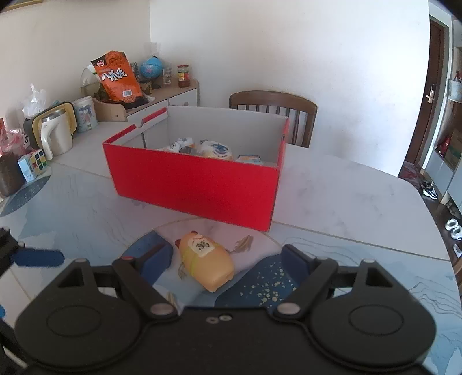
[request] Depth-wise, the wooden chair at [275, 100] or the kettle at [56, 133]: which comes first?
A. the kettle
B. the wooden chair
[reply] A. the kettle
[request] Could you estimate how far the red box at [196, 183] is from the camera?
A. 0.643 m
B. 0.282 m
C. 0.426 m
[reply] B. 0.282 m
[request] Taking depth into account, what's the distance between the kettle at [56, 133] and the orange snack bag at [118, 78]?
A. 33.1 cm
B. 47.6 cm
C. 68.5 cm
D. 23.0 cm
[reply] A. 33.1 cm
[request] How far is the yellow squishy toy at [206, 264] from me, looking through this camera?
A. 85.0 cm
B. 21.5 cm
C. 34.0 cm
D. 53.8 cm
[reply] B. 21.5 cm
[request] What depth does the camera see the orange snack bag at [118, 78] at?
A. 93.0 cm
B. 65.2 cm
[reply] B. 65.2 cm
